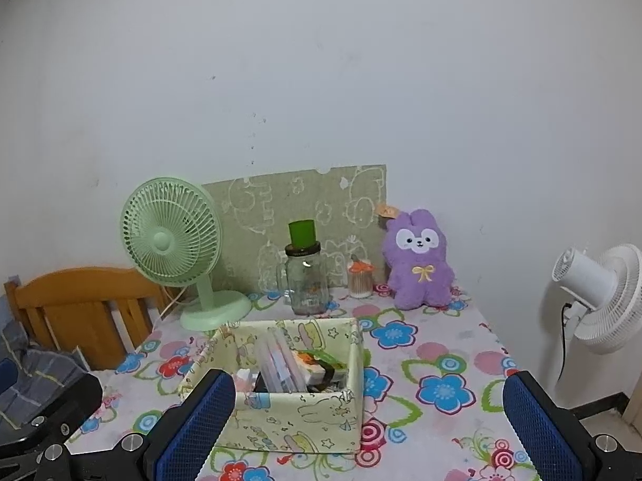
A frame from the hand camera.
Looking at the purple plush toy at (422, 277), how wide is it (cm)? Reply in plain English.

Measured across, the purple plush toy at (422, 277) comes to 12 cm.

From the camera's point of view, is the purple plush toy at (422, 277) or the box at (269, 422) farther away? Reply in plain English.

Seen from the camera, of the box at (269, 422) and the purple plush toy at (422, 277) the further one is the purple plush toy.

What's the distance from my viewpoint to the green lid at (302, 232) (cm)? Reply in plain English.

The depth of the green lid at (302, 232) is 61 cm.

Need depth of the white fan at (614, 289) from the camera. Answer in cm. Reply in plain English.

Seen from the camera, the white fan at (614, 289) lies at a depth of 61 cm.

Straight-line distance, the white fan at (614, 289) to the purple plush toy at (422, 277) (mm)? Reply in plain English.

Between the white fan at (614, 289) and the purple plush toy at (422, 277), the distance is 481 mm.

